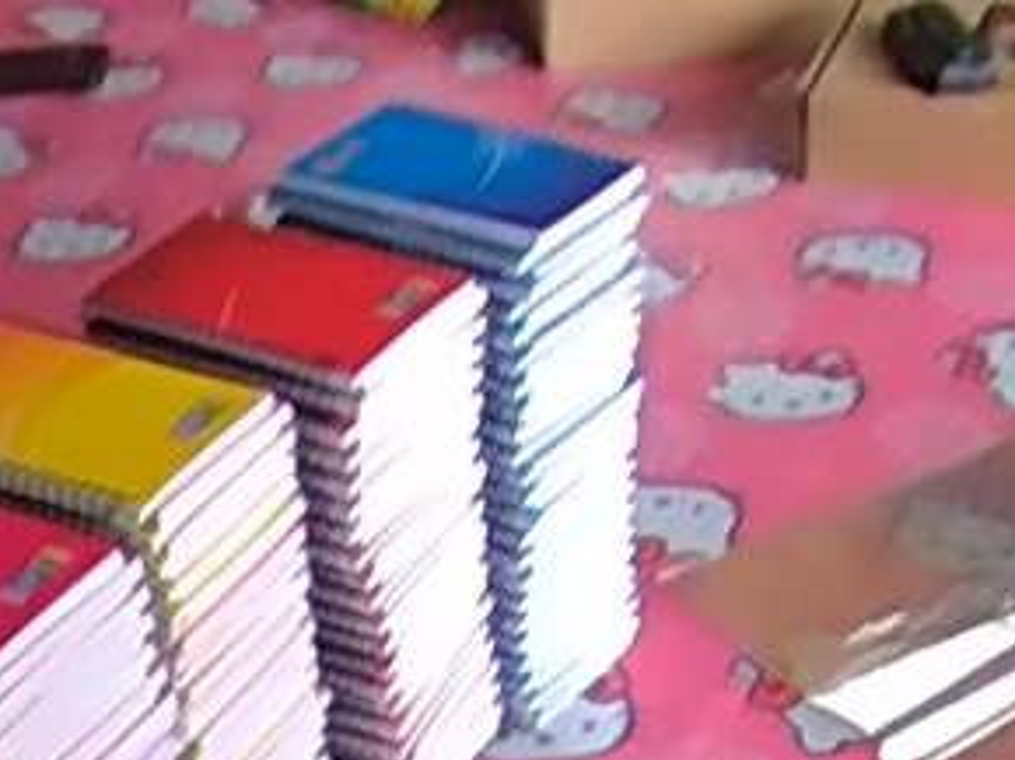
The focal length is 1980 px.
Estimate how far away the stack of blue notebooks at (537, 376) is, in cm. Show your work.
Endpoints: (378, 107), (632, 641)
Real size ≈ 26.0 cm
Size in pixels = √((632 - 378)² + (641 - 107)²) = 591 px
Depth = focal length × real size / size in pixels = 1980 × 26.0 / 591 = 87.1 cm
